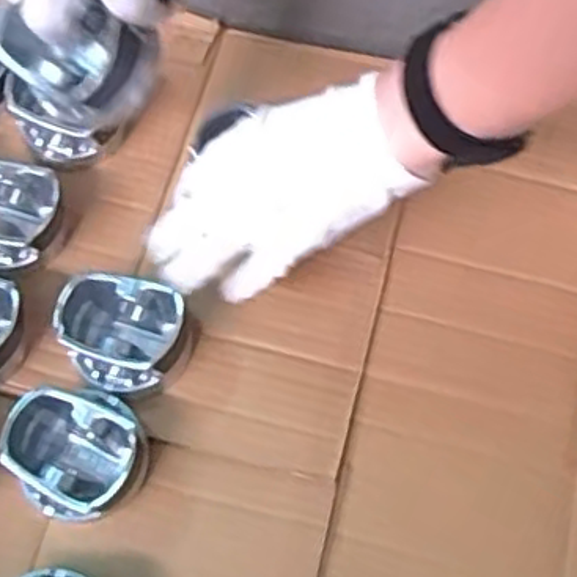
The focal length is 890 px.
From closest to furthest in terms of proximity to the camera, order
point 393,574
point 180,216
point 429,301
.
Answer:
1. point 180,216
2. point 393,574
3. point 429,301

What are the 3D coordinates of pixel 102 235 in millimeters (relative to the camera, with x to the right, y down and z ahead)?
(-126, -36, 602)

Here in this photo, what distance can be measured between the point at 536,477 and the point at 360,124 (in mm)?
249

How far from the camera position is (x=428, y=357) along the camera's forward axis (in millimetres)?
575

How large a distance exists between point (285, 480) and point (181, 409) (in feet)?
0.251

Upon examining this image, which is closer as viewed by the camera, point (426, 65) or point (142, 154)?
point (426, 65)

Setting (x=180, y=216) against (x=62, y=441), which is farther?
(x=62, y=441)

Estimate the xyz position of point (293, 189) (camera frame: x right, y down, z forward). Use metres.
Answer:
(0.002, -0.052, 0.462)

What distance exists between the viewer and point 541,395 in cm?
57.2

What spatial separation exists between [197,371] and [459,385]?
6.55 inches

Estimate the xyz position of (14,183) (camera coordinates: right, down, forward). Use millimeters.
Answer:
(-179, -69, 576)

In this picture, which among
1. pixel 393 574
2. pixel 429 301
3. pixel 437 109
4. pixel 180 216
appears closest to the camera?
pixel 437 109

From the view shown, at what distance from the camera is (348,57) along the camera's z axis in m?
0.654

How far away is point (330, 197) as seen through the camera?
0.460 meters

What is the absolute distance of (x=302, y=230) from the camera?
1.525 feet

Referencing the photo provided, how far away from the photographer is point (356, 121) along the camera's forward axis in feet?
1.498

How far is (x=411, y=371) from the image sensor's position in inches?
22.43

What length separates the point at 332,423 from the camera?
55.0cm

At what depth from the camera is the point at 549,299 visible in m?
0.595

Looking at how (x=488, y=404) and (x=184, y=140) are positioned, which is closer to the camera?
(x=488, y=404)

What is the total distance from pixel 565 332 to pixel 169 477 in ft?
0.883

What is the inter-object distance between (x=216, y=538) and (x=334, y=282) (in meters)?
0.176

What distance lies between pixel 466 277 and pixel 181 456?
21.8 cm
